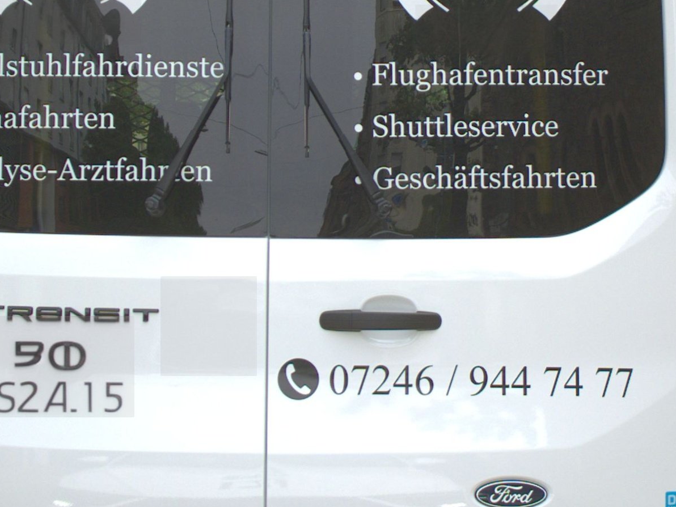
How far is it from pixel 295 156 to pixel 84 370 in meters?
0.58

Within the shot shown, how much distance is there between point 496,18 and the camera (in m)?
3.89

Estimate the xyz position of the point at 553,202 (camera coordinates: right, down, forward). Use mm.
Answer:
(423, -100, 3804)

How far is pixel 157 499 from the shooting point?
375 centimetres

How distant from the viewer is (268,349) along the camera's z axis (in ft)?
12.3

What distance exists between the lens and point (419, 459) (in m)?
3.76

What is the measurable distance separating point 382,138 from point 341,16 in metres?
0.25

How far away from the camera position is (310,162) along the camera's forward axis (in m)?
3.75

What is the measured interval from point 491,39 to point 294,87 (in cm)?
40

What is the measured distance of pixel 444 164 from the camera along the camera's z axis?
12.6 feet

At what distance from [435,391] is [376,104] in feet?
1.83

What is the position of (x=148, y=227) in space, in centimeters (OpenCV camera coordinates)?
(-37, -5, 377)

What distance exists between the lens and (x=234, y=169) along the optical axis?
3737mm

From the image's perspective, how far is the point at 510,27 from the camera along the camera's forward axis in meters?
3.93

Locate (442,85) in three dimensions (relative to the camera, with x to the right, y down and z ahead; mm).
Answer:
(207, -329, 3830)

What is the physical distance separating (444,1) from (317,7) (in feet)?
0.85

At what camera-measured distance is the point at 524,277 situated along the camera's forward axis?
382 cm

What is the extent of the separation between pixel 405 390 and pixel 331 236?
0.33m
